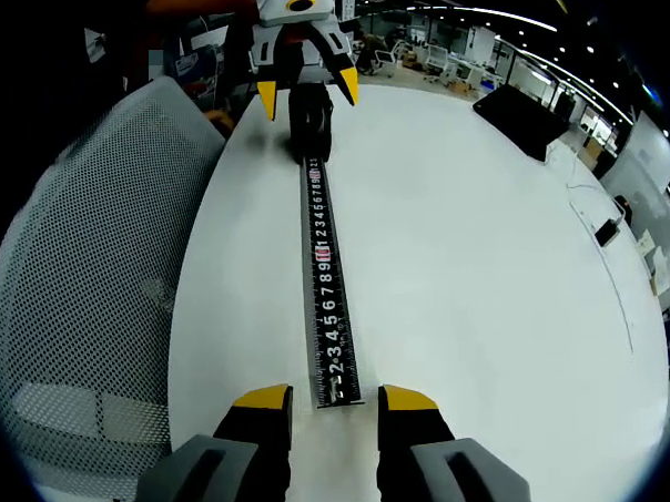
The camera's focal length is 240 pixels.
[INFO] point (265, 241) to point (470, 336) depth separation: 1.9 inches.
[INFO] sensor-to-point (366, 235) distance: 7.8 inches.
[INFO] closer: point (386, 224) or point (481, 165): Point (386, 224).
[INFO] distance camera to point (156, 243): 7.5 inches.
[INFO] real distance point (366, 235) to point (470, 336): 4.7 inches.
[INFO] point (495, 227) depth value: 8.2 inches.
